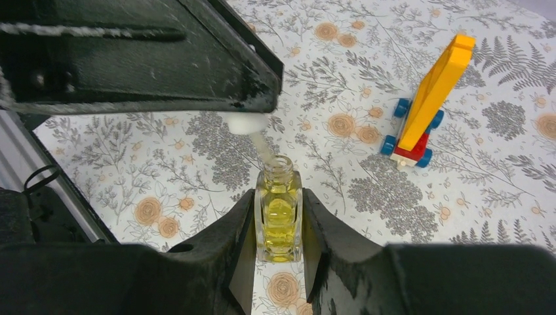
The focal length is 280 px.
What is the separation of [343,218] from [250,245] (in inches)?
11.17

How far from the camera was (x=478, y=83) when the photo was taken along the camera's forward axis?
0.42 meters

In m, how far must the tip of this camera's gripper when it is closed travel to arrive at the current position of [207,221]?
0.26

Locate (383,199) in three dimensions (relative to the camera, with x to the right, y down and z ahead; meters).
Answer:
(0.136, 0.052, 0.374)

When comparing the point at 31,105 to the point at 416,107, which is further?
the point at 416,107

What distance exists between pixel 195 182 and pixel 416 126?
0.30m

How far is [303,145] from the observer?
0.41 meters

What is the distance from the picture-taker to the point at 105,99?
92 millimetres

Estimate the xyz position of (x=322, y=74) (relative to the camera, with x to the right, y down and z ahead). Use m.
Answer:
(0.067, -0.138, 0.454)

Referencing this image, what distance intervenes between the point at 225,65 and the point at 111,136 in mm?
438

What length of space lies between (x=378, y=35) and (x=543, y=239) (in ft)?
1.20

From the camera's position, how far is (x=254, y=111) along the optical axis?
0.10 m

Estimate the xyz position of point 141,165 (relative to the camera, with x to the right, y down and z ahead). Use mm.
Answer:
(-210, 8, 425)

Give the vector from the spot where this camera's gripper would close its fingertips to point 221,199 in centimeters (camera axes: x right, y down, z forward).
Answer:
(-8.2, 3.5, 24.6)

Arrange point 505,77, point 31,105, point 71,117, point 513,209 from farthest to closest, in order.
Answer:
point 71,117 > point 505,77 > point 513,209 > point 31,105

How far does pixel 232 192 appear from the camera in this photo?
0.40 metres

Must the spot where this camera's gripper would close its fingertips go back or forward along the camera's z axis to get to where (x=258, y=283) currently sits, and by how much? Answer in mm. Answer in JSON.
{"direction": "forward", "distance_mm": 202}

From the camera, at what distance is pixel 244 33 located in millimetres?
105

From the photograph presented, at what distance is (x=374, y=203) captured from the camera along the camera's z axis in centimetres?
37.3

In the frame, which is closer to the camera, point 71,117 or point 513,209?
point 513,209

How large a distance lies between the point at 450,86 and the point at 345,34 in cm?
26.8

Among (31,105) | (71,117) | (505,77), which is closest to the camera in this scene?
(31,105)

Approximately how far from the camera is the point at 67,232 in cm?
37.4

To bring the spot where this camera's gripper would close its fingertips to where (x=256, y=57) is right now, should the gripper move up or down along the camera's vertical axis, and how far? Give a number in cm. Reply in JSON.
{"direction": "up", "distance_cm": 5.1}

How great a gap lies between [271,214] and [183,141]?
346 mm

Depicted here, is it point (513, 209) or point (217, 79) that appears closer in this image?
point (217, 79)

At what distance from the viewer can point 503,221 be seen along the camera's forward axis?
0.35m
